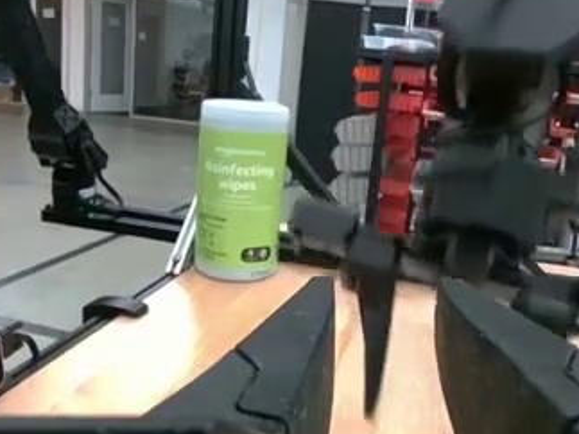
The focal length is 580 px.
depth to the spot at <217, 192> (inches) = 27
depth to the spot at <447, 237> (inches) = 11
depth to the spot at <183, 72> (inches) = 214
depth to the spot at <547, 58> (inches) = 9
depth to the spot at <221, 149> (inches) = 26
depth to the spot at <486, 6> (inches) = 10
